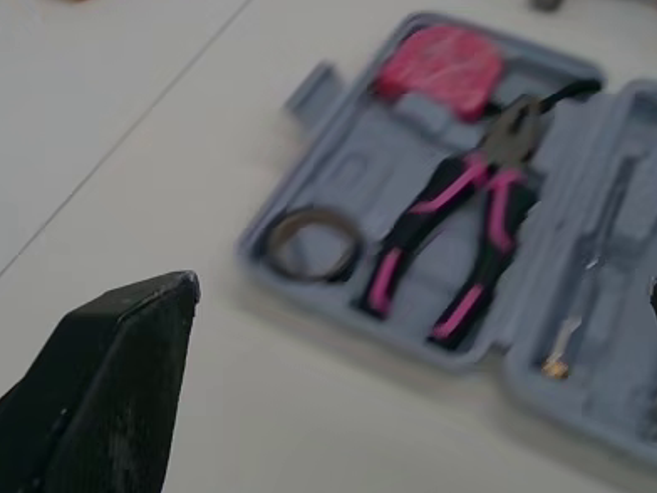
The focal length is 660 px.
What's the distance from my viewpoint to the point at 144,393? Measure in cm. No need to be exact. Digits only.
8
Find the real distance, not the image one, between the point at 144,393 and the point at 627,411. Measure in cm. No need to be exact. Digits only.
23
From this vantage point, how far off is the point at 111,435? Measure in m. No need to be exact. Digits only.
0.07
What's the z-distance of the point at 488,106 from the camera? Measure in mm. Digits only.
349
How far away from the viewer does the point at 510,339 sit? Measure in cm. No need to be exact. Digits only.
26
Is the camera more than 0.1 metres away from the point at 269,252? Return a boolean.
True
